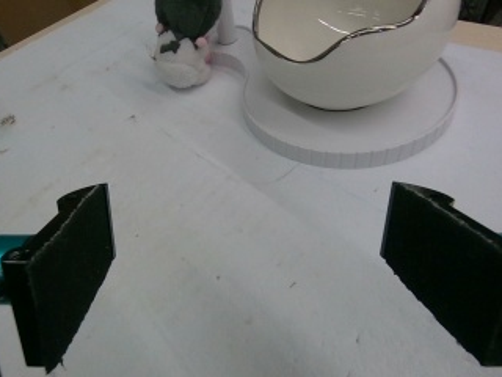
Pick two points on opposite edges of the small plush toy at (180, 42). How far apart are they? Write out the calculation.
Real size: about 4.7 cm
Edges: (157, 42), (208, 44)
Size in the image = sqrt((208 - 157)^2 + (44 - 42)^2) = 51 px
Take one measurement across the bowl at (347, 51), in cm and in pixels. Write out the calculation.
Real size: about 11.5 cm
Edges: (258, 54), (440, 54)
Size in the image = 440 - 258 = 182 px
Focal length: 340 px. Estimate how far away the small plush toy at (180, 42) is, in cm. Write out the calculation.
Distance from the camera = focal length * real size / size in the image = 340 * 4.7 / 51 = 31.3 cm
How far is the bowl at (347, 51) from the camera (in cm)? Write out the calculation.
Distance from the camera = focal length * real size / size in the image = 340 * 11.5 / 182 = 21.5 cm
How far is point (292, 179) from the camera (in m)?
0.244
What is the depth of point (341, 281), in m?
0.191
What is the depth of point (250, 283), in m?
0.201
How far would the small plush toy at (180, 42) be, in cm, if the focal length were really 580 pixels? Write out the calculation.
Distance from the camera = focal length * real size / size in the image = 580 * 4.7 / 51 = 53.5 cm
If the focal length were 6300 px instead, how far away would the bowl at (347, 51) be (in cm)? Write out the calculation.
Distance from the camera = focal length * real size / size in the image = 6300 * 11.5 / 182 = 398.1 cm
